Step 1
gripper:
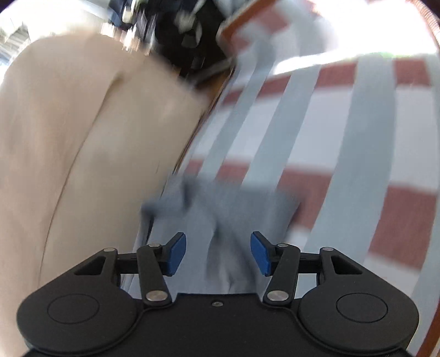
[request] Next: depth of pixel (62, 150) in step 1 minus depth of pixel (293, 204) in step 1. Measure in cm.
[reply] 11.9 centimetres.
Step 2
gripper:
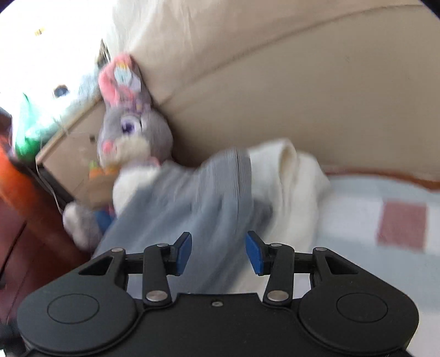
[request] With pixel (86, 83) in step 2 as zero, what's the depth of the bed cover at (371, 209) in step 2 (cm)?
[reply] -34.0 centimetres.
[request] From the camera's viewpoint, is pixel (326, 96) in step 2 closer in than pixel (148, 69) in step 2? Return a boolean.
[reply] True
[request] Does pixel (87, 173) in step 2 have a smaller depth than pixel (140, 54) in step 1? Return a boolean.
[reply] False
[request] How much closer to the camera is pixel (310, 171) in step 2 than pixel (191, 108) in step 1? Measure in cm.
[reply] 16.3 centimetres.
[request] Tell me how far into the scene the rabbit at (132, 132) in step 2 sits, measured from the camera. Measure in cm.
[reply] 46.3 centimetres.
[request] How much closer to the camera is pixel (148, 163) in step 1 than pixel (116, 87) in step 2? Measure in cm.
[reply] 10.1 centimetres.
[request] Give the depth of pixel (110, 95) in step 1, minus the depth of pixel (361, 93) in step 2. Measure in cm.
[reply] 15.2 centimetres.
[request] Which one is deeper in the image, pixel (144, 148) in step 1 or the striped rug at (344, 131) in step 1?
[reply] Pixel (144, 148) in step 1.
